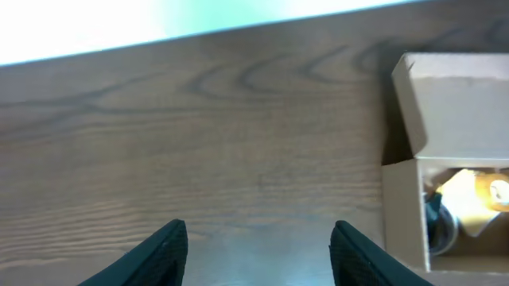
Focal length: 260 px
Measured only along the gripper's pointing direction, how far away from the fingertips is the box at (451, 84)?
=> about 0.296 metres
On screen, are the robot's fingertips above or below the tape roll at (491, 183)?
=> below
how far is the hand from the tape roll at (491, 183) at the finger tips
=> about 0.443 metres
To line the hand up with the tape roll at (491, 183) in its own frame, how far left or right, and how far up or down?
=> right by 0.344 metres / down by 0.144 metres
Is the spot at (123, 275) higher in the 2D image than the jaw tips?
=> no
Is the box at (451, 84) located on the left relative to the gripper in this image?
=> no
